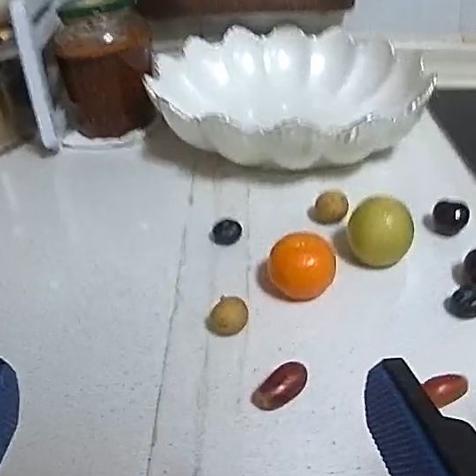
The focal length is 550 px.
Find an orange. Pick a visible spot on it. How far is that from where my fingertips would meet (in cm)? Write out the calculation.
Where the fingertips would meet: pixel (189, 361), depth: about 13.1 cm
Orange: pixel (303, 259), depth: about 33.5 cm
Forward = object depth - fingertip depth = 33.5 - 13.1 = 20.4 cm
Right of the fingertips: about 7.0 cm
Down from the fingertips: about -1.0 cm
Distance = sqrt(forward^2 + right^2 + down^2) = sqrt(20.4^2 + 7.0^2 + (-1.0)^2) = 21.6 cm
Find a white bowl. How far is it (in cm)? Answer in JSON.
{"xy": [288, 99], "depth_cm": 60.2}
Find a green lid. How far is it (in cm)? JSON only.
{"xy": [96, 3], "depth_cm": 50.9}
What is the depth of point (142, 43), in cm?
53.7
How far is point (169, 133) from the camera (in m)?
0.575
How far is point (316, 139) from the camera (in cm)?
41.4
